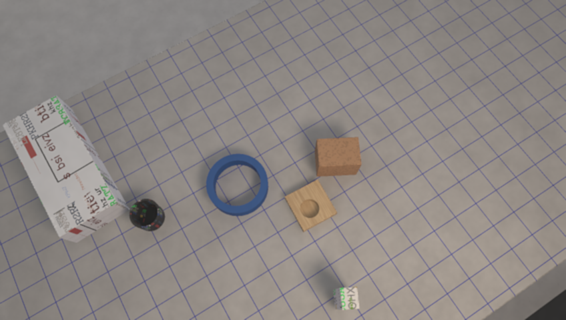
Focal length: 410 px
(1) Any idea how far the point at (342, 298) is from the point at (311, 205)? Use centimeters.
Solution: 17.0
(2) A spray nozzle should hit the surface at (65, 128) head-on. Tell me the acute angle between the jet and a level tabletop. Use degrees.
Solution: 90
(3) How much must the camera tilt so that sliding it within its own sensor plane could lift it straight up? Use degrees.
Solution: 71
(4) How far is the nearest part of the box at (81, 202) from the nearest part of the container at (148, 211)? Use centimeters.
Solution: 1.6
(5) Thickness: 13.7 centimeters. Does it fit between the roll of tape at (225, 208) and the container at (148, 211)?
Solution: No
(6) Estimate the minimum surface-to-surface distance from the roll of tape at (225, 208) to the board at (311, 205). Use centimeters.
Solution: 3.0
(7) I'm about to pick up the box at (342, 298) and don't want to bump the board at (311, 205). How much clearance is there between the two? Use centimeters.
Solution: 9.8
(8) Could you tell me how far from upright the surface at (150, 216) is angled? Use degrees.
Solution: 90
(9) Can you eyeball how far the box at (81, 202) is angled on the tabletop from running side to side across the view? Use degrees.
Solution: 55
